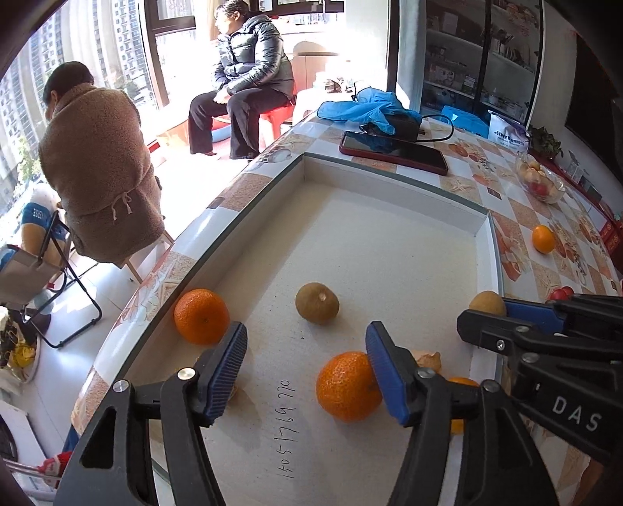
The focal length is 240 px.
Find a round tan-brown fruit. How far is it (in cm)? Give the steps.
Position in the image: (316, 303)
Endpoints: (300, 288), (332, 318)
Apparent size = √((332 - 300)² + (318 - 288)²) = 44 px
Physical size ≈ 2.7 cm
Distance = focal length · physical size / apparent size = 240 · 2.7 / 44 = 14.7 cm
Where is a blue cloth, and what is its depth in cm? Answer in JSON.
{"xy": [375, 104], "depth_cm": 32.4}
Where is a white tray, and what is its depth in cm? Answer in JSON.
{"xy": [403, 253], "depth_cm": 19.3}
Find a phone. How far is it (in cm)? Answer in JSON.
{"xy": [399, 151], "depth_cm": 29.8}
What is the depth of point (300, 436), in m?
0.112
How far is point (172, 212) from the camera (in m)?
1.119
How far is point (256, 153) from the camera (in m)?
1.137
